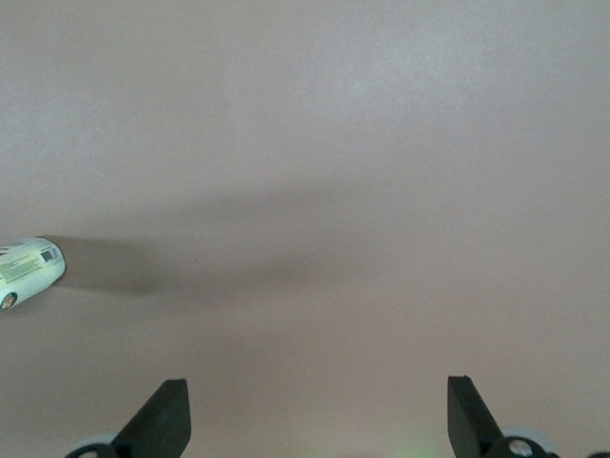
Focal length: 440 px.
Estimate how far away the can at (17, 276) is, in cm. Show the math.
Real size ≈ 7.1 cm
Edges: (2, 248), (29, 298)
Size in the image = √((29 - 2)² + (298 - 248)²) = 57 px
Depth = focal length × real size / size in the image = 440 × 7.1 / 57 = 54.8 cm
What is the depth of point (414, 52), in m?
0.563
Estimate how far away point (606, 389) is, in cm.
68.4
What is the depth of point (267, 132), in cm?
58.3
